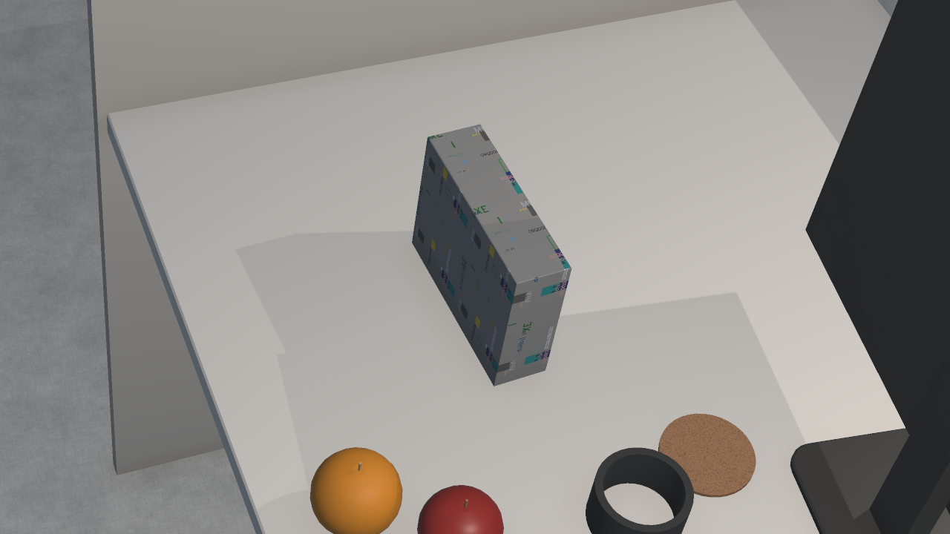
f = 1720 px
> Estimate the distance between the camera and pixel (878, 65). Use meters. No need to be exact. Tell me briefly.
I'd estimate 1.6 m.
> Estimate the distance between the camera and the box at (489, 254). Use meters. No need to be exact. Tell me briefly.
I'd estimate 1.6 m.
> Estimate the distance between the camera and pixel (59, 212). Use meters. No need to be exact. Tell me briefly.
I'd estimate 2.7 m.
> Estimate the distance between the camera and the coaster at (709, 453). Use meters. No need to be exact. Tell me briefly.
I'd estimate 1.6 m.
